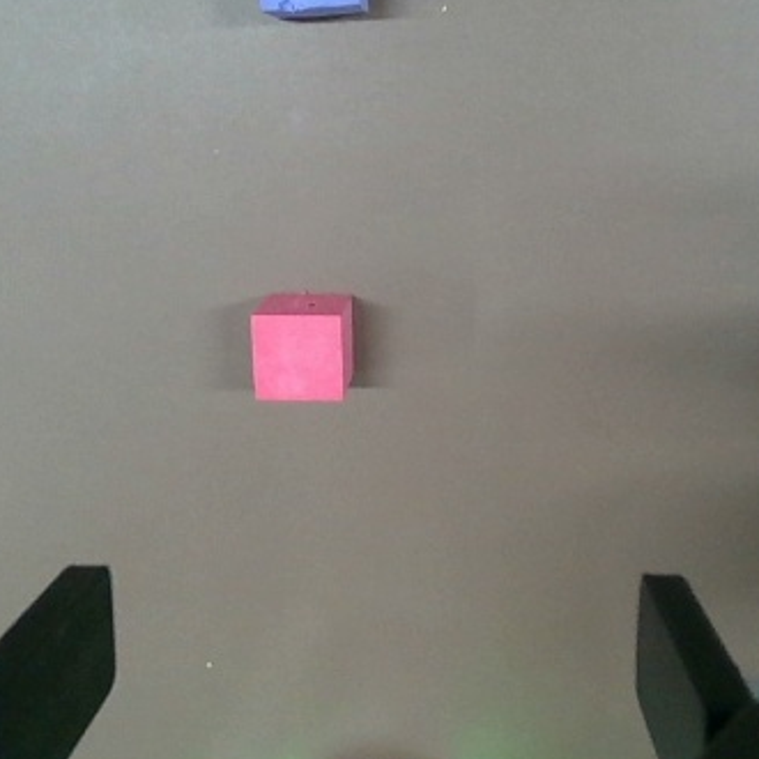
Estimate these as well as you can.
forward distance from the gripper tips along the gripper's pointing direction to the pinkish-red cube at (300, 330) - 16.5 inches
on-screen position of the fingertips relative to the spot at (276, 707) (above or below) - Above
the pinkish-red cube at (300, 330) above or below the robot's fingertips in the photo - Above
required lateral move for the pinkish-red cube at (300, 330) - Left
